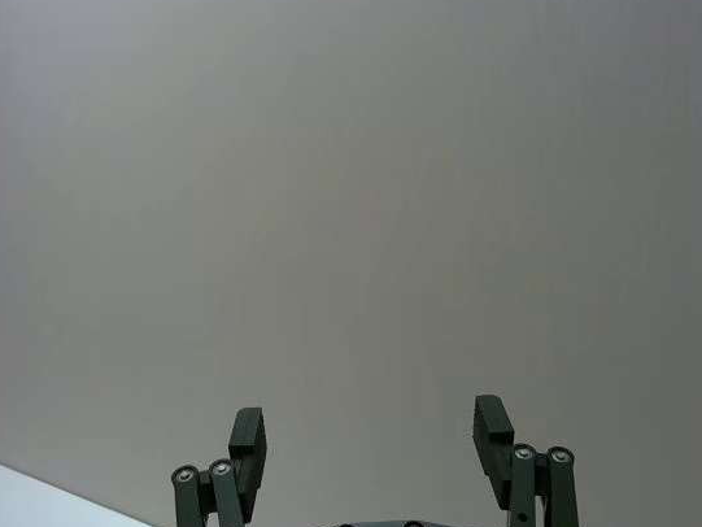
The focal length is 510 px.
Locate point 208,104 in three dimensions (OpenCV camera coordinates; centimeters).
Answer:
(-11.2, -12.5, 40.5)

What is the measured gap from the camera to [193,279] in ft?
1.448

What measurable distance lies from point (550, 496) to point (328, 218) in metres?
0.258

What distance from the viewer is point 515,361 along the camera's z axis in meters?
0.303

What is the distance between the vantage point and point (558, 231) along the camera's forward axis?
28.2 centimetres

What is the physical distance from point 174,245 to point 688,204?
1.240 ft

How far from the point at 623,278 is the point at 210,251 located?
0.306 m

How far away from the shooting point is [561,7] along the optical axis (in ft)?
0.866

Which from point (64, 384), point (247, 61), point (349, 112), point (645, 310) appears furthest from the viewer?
point (64, 384)

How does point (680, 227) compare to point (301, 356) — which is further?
point (301, 356)

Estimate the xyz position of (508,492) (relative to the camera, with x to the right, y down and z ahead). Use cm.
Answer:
(4.3, 6.3, 13.7)

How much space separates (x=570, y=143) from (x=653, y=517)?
0.685 ft

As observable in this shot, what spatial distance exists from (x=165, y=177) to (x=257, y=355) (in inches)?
6.81

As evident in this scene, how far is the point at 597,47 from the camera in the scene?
0.846 ft

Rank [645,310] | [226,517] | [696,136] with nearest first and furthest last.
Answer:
1. [226,517]
2. [696,136]
3. [645,310]

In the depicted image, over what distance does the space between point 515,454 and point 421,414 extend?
20.8 centimetres

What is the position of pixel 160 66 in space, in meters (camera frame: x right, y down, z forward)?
(-0.158, -0.163, 0.425)

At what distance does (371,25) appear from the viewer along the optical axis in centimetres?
32.3

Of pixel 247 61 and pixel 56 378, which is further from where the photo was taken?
pixel 56 378

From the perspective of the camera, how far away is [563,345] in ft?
0.943

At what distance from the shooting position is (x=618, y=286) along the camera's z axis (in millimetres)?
269

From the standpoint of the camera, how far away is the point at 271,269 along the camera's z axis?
15.53 inches

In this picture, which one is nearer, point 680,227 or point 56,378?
point 680,227
